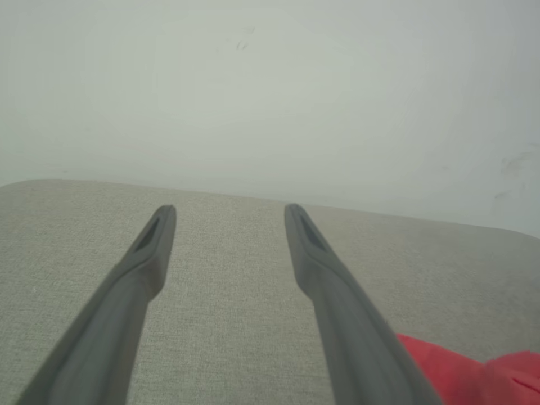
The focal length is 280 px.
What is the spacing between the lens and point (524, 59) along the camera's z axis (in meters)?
0.62

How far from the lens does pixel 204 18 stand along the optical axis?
50.1 centimetres

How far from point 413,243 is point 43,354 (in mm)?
487

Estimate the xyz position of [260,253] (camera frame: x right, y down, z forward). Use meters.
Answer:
(-0.013, 0.065, 0.359)

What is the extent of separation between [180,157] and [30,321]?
0.46m

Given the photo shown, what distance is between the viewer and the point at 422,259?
0.43 metres

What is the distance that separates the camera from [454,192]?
76.1 cm

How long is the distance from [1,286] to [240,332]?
239 mm

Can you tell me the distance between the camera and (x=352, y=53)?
1.863ft

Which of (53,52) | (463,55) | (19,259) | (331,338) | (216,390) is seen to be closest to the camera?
(331,338)

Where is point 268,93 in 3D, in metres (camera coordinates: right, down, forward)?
(-0.005, -0.234, 0.582)

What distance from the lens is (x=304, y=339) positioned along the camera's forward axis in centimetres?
26.5

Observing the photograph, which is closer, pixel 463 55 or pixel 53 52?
pixel 53 52

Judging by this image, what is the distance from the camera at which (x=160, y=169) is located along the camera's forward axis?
24.86 inches

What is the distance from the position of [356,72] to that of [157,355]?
607 millimetres

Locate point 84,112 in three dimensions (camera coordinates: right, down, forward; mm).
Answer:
(-402, -197, 550)

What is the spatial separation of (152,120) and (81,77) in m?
0.16

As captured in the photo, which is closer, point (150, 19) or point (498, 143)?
point (150, 19)

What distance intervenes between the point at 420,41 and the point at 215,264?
1.979ft

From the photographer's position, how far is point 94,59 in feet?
1.66

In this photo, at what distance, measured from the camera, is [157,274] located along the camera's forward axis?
0.08 m

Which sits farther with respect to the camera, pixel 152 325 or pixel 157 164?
pixel 157 164

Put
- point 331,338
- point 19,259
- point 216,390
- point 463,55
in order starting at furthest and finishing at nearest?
1. point 463,55
2. point 19,259
3. point 216,390
4. point 331,338
